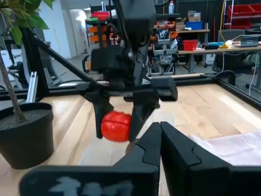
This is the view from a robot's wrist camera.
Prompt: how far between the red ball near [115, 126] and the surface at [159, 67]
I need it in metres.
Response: around 2.217 metres

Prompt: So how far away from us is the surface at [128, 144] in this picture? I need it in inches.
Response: around 15.5 inches

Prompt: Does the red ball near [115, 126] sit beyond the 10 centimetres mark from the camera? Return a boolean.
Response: true

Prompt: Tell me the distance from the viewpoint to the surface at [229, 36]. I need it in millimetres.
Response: around 2605 millimetres

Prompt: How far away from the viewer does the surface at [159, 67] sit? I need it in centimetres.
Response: around 239.3 centimetres

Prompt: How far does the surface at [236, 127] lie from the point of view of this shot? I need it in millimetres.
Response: around 411 millimetres

